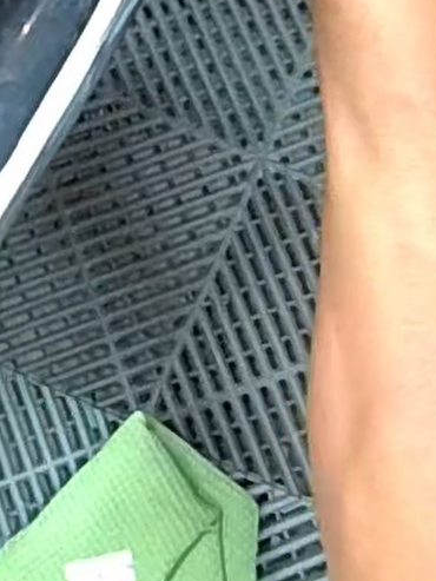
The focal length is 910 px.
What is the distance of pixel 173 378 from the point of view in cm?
59.2

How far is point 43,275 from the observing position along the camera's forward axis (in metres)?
0.606

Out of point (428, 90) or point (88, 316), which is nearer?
point (428, 90)

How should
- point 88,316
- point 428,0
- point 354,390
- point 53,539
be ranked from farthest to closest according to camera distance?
1. point 88,316
2. point 53,539
3. point 354,390
4. point 428,0

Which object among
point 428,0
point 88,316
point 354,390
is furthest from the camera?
point 88,316

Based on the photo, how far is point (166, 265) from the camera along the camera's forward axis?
61.4 cm

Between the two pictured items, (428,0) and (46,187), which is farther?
(46,187)

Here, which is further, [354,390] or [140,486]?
[140,486]

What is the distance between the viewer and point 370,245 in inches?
11.20

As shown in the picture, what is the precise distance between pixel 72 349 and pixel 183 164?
148 mm

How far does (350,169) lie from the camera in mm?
284

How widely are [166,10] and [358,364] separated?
42.2cm

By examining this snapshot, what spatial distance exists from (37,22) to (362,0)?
0.179 meters

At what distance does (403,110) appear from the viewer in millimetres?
269

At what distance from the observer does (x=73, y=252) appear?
0.608 metres

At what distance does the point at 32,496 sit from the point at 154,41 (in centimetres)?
32.1

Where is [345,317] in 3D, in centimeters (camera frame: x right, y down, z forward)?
(4.1, 0.9, 29.6)

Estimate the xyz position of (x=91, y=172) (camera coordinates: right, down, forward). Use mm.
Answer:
(-87, -81, 619)

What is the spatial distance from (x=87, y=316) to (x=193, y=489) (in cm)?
13.3

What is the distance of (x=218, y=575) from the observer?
1.774 feet

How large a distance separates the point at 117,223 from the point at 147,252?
29 millimetres

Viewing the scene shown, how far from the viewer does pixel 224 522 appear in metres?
0.556

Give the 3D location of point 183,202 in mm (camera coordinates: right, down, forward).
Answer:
(-24, -61, 624)
